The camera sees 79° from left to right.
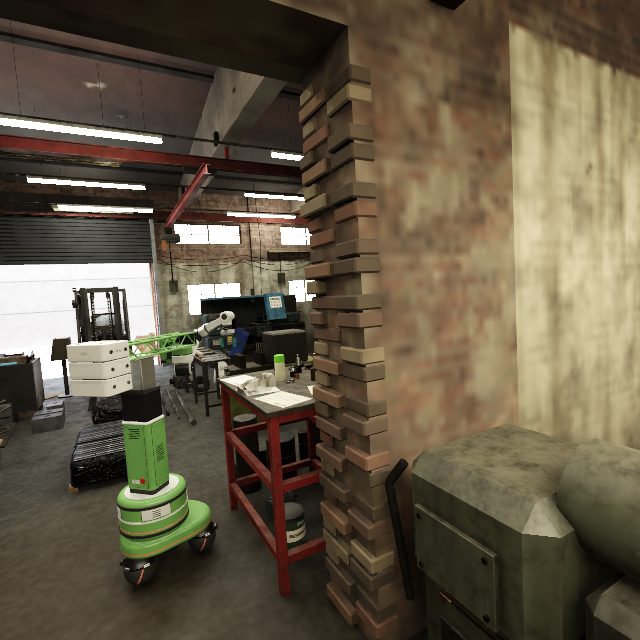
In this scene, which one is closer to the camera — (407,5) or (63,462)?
(407,5)

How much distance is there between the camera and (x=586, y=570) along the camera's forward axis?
1.137 metres

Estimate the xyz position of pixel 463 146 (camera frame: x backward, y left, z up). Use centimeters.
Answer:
(-185.6, -69.2, 83.7)

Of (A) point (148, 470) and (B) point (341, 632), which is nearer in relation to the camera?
(B) point (341, 632)

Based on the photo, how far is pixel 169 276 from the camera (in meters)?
9.871

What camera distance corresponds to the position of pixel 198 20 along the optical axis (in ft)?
4.764

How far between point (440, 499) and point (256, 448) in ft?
6.981

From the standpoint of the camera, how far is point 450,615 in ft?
4.994

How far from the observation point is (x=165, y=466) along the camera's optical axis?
2357mm

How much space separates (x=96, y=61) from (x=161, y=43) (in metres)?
5.328

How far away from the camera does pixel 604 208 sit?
247.3cm

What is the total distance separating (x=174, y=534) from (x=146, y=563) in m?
0.195

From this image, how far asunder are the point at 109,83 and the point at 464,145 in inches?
249.09

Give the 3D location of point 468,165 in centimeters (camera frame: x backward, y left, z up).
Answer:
(-187.7, -72.4, 75.4)

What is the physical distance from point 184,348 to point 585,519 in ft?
7.638

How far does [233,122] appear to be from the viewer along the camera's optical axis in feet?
17.425

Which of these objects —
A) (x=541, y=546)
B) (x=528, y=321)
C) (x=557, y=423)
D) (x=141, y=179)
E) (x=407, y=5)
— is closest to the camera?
(x=541, y=546)

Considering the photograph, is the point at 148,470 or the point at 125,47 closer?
the point at 148,470

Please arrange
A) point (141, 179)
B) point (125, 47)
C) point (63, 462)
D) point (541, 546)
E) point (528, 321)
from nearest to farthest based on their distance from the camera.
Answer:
1. point (541, 546)
2. point (528, 321)
3. point (63, 462)
4. point (125, 47)
5. point (141, 179)

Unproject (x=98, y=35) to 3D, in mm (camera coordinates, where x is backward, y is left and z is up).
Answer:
(-1500, 864, 1109)

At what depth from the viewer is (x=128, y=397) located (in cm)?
226.2

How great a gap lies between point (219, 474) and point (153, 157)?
4.609 m

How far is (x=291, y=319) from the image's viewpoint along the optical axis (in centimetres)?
1027.6
